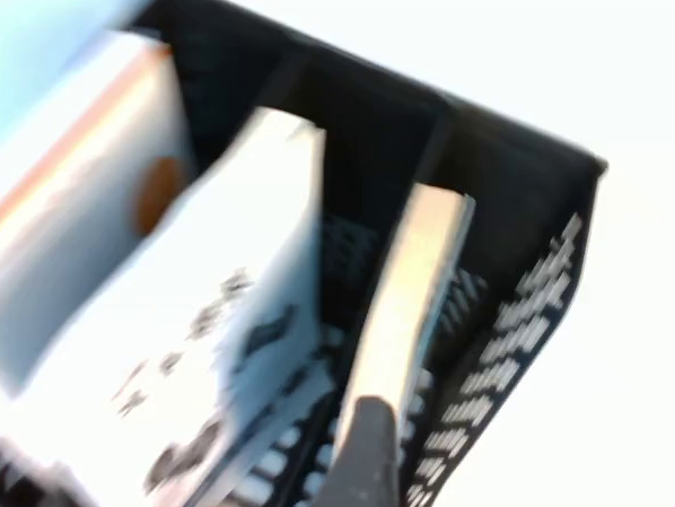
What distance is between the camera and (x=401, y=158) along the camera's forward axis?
1.248 ft

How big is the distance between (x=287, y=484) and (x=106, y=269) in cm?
21.8

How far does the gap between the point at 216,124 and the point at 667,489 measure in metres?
0.454

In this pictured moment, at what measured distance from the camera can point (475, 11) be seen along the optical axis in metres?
0.690

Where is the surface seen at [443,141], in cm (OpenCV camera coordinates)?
(5.2, -5.5, 34.1)

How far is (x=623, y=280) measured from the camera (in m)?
0.574

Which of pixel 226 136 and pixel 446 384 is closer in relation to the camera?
pixel 226 136

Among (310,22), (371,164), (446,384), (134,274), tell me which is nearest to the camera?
(134,274)

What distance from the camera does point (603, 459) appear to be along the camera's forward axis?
55.9cm

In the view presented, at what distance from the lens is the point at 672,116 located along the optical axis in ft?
2.174

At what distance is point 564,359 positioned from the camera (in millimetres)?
553

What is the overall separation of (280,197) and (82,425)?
13.4 cm

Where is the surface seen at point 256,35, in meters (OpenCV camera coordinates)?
(-0.042, -0.115, 0.364)

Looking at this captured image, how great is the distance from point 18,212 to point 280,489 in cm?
28.6

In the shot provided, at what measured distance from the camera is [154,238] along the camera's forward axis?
0.924 ft

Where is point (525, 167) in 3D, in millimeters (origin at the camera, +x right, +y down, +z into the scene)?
(96, -44, 354)

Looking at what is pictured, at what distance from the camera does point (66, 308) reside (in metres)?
0.364

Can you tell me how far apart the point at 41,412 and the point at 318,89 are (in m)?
0.205

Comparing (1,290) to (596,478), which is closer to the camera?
(1,290)

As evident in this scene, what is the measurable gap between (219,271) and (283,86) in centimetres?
10.2

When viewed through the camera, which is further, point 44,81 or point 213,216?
point 44,81

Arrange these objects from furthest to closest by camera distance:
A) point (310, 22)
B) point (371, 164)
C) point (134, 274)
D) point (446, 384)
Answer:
1. point (310, 22)
2. point (446, 384)
3. point (371, 164)
4. point (134, 274)

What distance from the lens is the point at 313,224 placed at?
37.9cm
